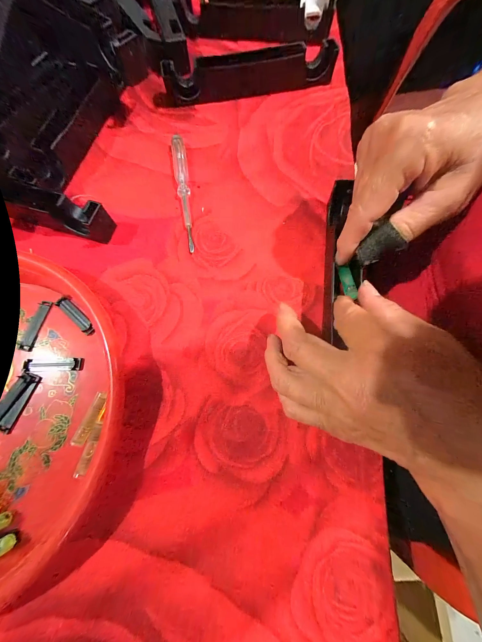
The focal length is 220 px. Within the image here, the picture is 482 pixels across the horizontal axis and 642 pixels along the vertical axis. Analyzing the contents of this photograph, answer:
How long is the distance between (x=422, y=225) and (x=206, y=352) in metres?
0.183

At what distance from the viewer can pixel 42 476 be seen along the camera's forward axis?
168 mm

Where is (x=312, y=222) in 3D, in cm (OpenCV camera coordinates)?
(7.3, -10.0, 22.5)

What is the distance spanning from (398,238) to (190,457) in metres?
0.224

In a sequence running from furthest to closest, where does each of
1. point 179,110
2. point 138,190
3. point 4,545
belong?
point 179,110 > point 138,190 > point 4,545

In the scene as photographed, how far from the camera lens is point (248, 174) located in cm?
24.1

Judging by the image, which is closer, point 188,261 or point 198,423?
point 198,423

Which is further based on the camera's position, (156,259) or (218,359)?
(156,259)

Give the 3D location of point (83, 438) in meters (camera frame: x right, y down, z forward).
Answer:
(-0.121, 0.090, 0.171)

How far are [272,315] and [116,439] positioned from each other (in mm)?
159

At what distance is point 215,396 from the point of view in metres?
0.184

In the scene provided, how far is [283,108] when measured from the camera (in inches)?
10.38

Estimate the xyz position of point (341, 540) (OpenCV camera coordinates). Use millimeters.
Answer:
(73, 159, 161)

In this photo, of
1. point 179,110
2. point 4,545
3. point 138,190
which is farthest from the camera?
point 179,110

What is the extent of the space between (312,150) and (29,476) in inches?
15.70

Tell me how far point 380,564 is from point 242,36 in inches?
22.27

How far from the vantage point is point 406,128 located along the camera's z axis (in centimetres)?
12.8

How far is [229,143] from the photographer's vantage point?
249 millimetres

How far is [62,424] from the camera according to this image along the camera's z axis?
0.176m

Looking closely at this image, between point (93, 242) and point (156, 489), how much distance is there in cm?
22.8

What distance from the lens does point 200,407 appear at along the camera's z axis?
0.182 metres

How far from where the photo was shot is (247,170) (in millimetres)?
242

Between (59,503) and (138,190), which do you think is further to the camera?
(138,190)
